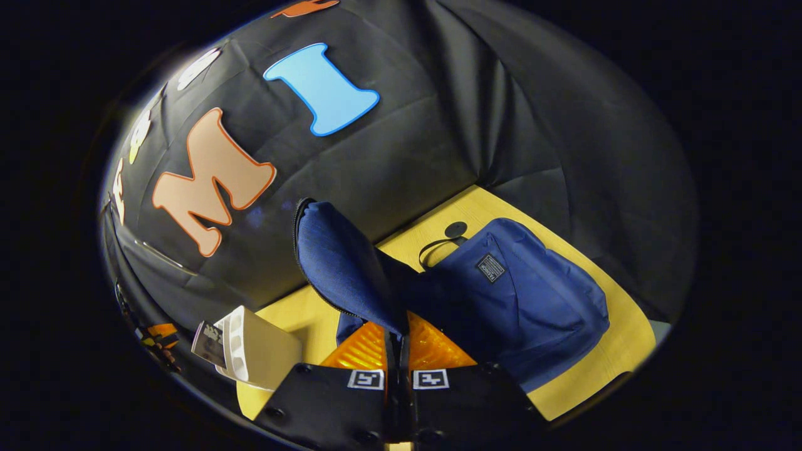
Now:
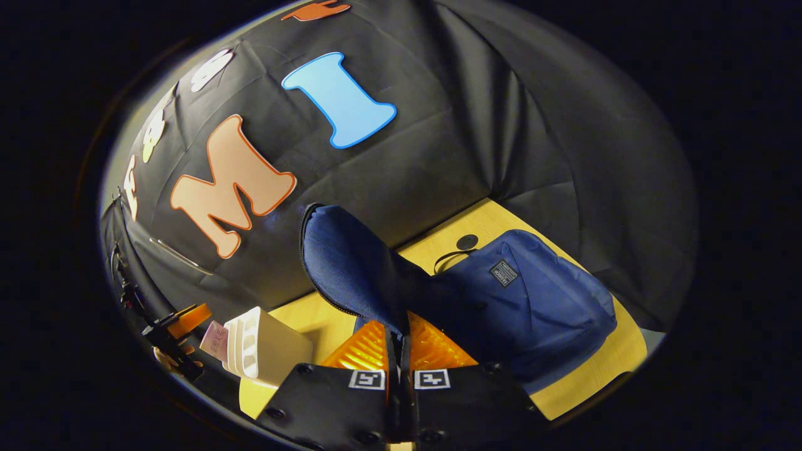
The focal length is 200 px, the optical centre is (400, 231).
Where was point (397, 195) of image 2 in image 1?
[381, 183]
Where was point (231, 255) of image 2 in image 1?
[213, 253]
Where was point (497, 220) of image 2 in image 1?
[486, 206]
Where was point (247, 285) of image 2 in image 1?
[232, 284]
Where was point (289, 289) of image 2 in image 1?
[275, 287]
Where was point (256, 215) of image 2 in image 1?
[236, 209]
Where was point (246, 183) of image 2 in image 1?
[225, 176]
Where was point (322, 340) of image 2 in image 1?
[311, 339]
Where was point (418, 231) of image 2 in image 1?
[403, 221]
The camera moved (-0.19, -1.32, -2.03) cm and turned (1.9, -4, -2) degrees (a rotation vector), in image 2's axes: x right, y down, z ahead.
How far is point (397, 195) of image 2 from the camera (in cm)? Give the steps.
Same point in image 1: (381, 183)
Lens distortion: small
Corrected for the turn = (381, 183) rotated by (-1.9, 4, 2) degrees = (397, 190)
Shift in y = 190 - 195 = -5 px, too small to triangulate
Depth ≈ 47.5 cm
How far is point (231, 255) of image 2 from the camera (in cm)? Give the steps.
Same point in image 1: (213, 253)
Lens distortion: too large to triangulate
Depth ≈ 43.9 cm
